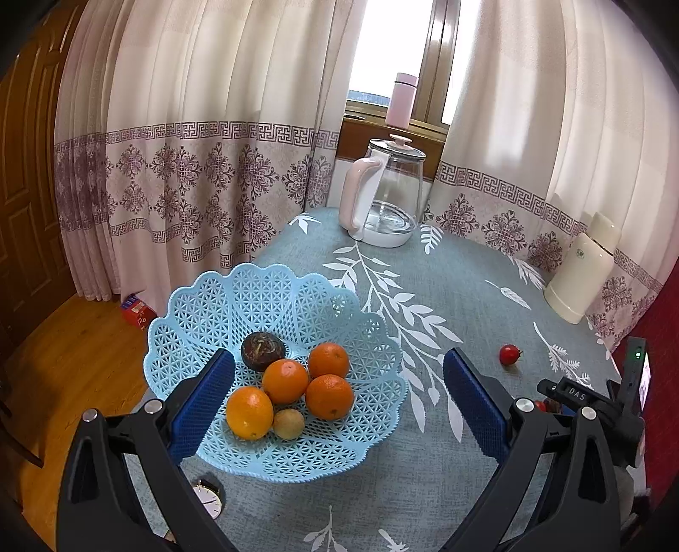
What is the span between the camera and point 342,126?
0.612m

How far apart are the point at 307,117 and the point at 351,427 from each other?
64.0 cm

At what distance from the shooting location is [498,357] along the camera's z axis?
1.001 ft

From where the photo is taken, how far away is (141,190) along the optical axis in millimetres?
806

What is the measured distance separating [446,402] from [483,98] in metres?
0.644

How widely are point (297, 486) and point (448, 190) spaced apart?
0.645 metres

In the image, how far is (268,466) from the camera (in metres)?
0.137

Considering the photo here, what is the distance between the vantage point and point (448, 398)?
0.809 feet

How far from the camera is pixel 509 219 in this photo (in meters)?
0.594

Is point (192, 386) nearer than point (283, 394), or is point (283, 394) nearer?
point (192, 386)

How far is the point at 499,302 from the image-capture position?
1.336 feet

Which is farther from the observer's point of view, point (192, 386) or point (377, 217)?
point (377, 217)

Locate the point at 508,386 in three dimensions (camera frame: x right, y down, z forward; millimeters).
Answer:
(223, 141, 265)

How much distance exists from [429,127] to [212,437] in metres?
0.831

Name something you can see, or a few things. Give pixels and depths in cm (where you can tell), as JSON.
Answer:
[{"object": "dark brown fruit", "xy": [262, 350], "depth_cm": 22.1}, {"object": "light blue lattice basket", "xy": [221, 306], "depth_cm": 24.8}, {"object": "small watch", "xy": [208, 501]}, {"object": "cream flask", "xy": [584, 272]}, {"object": "small tan fruit", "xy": [289, 423], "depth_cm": 17.4}]

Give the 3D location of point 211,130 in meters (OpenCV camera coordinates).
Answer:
(-0.359, -0.424, 0.600)

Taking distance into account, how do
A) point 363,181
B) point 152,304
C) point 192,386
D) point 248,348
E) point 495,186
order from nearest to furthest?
point 192,386 < point 248,348 < point 363,181 < point 495,186 < point 152,304

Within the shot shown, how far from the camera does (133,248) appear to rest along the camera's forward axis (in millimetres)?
917
